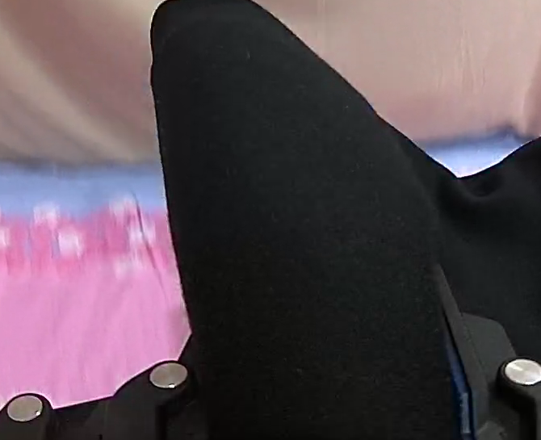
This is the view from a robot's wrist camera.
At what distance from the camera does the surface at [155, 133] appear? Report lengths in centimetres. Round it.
64cm
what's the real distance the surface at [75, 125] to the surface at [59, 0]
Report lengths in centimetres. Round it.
19cm
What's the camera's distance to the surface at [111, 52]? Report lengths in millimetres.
525mm
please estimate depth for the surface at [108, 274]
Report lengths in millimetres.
529mm
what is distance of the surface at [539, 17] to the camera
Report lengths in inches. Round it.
22in
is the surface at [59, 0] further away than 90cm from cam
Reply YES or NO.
NO
